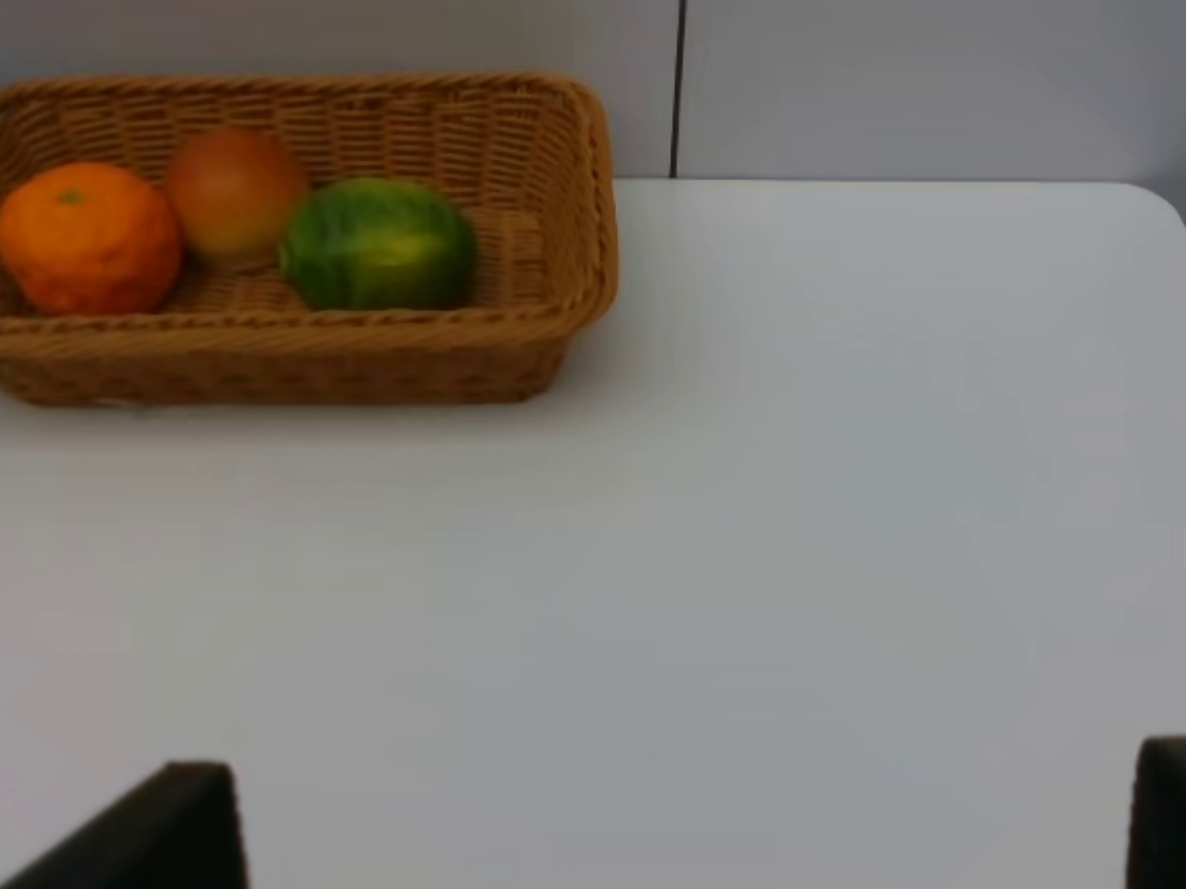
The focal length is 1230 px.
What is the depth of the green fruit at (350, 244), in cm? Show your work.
Physical span ≈ 8.3 cm
Edges: (281, 244), (475, 244)
Span in pixels = 475 - 281 = 194 px
Depth = focal length * physical span / span in pixels = 1230 * 8.3 / 194 = 52.6 cm
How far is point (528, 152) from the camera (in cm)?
63.1
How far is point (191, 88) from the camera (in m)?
0.608
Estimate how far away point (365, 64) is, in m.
0.629
